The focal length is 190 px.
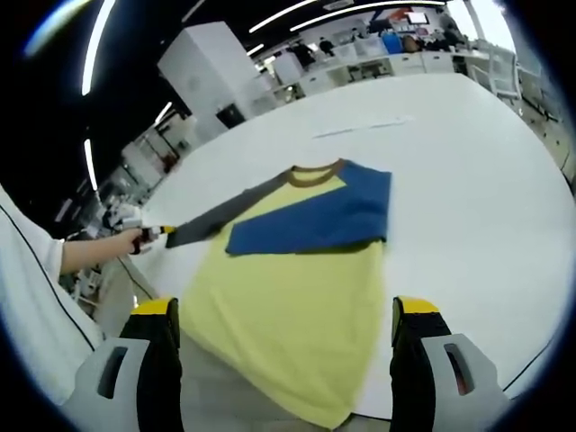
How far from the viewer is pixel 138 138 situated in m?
4.167

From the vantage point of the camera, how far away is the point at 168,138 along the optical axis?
466.5 cm

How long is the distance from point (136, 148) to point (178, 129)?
1.491 meters

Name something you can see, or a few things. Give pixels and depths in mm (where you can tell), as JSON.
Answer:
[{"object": "grey sleeve", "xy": [225, 211], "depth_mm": 486}, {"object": "blue sleeve", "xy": [315, 220], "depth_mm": 312}, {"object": "table", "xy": [477, 180]}, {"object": "garment", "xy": [297, 315], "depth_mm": 221}]

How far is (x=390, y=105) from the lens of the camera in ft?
1.536

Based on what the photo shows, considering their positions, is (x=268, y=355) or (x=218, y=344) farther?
(x=218, y=344)

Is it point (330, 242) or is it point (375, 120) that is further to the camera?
point (375, 120)

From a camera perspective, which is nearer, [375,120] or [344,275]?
[344,275]

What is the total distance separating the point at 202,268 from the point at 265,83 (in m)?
2.629

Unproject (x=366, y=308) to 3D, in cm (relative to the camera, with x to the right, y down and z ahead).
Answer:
(9.2, 10.3, 18.3)

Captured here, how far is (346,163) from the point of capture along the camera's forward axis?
0.364 metres

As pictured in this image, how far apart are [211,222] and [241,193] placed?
115mm

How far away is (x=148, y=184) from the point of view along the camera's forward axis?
180.51 inches

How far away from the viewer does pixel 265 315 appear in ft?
0.793

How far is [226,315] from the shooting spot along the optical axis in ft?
0.880

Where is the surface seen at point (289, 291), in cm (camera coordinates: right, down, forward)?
(0.7, 10.4, 25.2)

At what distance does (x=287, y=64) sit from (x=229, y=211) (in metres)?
2.359

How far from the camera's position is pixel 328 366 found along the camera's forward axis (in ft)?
0.515
